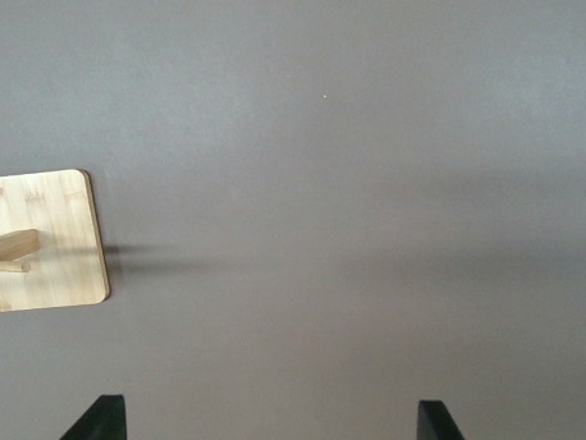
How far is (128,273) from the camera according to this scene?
1.966ft

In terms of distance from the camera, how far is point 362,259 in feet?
1.919

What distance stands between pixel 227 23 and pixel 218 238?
0.787ft

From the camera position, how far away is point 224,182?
57.8 cm

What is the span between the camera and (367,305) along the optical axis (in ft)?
1.948

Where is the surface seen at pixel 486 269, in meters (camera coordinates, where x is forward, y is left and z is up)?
(0.581, -0.230, -0.059)

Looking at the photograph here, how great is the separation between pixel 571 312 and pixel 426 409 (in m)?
0.533

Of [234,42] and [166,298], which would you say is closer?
[234,42]

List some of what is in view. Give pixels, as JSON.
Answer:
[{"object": "stand", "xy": [32, 256]}]

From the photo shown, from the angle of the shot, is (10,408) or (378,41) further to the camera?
(10,408)

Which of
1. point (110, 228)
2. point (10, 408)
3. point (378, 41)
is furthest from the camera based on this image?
point (10, 408)

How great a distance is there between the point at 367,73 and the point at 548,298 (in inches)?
13.45

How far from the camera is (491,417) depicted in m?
0.610

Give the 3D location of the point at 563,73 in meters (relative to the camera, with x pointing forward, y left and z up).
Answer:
(0.543, -0.298, 0.161)

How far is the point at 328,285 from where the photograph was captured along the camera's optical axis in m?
0.592

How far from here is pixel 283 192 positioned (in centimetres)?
57.7

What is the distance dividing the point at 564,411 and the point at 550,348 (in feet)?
0.291

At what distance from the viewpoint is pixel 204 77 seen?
22.05 inches
